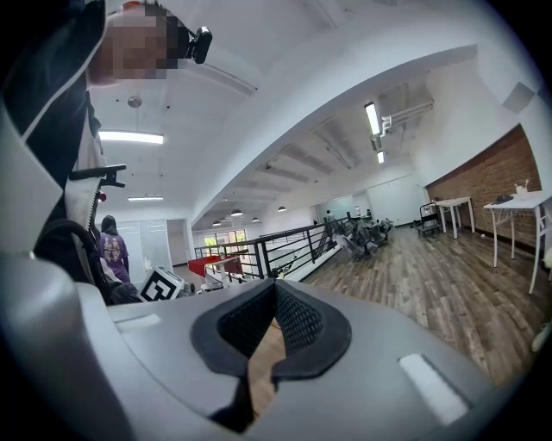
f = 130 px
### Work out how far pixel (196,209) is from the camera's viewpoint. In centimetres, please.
445.6

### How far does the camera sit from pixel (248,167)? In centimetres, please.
198.1

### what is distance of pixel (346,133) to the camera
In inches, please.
126.3

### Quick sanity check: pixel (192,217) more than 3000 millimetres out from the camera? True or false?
true

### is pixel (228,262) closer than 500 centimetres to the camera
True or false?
true

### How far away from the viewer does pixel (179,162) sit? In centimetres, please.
334.5

